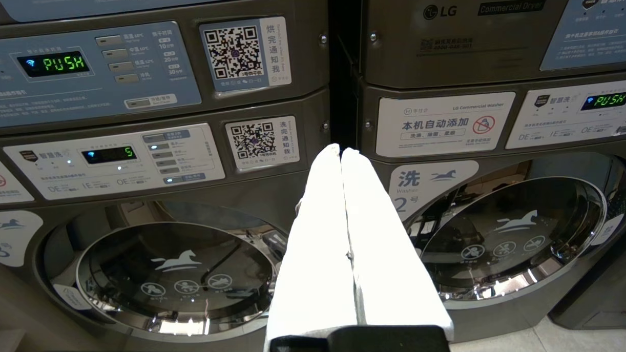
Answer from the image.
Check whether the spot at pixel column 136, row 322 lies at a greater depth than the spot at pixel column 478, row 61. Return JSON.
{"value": true}

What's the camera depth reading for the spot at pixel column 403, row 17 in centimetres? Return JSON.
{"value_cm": 40.7}

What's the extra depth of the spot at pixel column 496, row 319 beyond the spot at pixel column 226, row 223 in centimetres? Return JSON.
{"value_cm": 42.5}

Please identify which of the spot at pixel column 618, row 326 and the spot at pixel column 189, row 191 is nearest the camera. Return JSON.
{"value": "spot at pixel column 189, row 191"}

